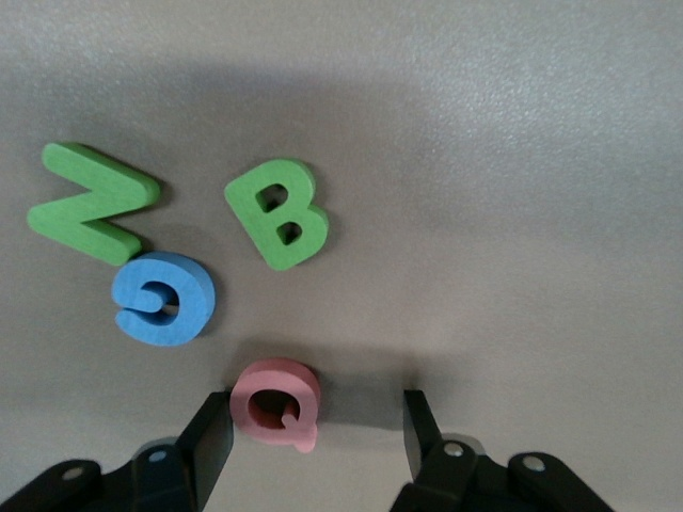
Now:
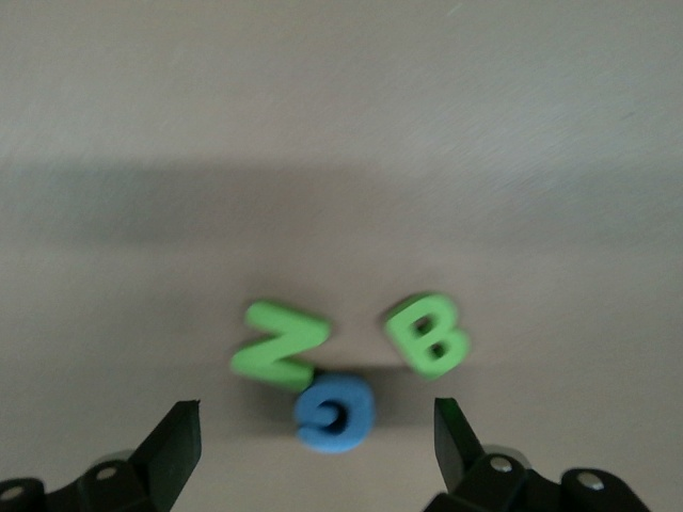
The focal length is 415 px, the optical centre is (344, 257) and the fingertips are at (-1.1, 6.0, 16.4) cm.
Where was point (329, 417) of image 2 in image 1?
[157, 301]
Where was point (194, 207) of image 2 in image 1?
out of view
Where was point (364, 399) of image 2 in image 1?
[199, 285]
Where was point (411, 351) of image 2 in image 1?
[255, 229]
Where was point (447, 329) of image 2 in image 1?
[301, 206]
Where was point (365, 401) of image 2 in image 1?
[200, 288]
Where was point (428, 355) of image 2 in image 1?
[277, 237]
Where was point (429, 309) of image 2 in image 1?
[279, 177]
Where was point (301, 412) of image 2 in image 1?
[121, 291]
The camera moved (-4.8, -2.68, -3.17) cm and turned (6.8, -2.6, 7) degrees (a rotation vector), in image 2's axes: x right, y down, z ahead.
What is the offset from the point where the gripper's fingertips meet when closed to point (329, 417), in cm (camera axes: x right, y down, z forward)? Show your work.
Same point in image 1: (157, 301)
Lens distortion: small
With the camera's turn undone = (157, 301) rotated by (-6.8, 2.6, -7) degrees = (185, 372)
Parallax in x = 185 - 329 = -144 px
Pixels from centre = 185 - 344 = -159 px
Depth = (focal length × move right - pixels from centre × move ahead) / parallax = (415 × (-4.8) - (-159) × (-3.17)) / (-144) = (-1992 - 504.03) / (-144) = -2496.03 / (-144) = 17.3 cm
Right of the camera = (x - centre x) × depth / focal length = (329 - 344) × 17.3 / 415 = -0.6 cm
Down from the camera = (y - centre y) × depth / focal length = (417 - 257) × 17.3 / 415 = 6.7 cm
From the fingertips = (right, down, depth) - fingertips = (-0.6, 6.7, 17.3) - (-1.1, 6.0, 16.4) = (0.5, 0.7, 0.9) cm
Between the fingers? maybe
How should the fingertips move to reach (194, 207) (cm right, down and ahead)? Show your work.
Same point in image 1: out of view, so can't triangulate
Depth by eye ≈ 15.5 cm
Right of the camera = (x - centre x) × depth / focal length = (194 - 344) × 15.5 / 415 = -5.6 cm
Down from the camera = (y - centre y) × depth / focal length = (207 - 257) × 15.5 / 415 = -1.9 cm
From the fingertips = (right, down, depth) - fingertips = (-5.6, -1.9, 15.5) - (-1.1, 6.0, 16.4) = (-4.5, -7.9, -0.9) cm
Between the fingers? no
